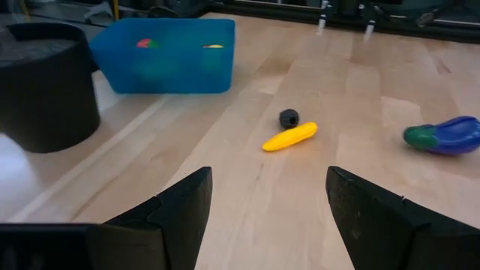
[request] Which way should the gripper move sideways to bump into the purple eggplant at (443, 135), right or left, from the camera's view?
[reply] Right
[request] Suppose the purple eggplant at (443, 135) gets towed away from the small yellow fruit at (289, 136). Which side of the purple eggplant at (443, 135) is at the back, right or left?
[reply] Left
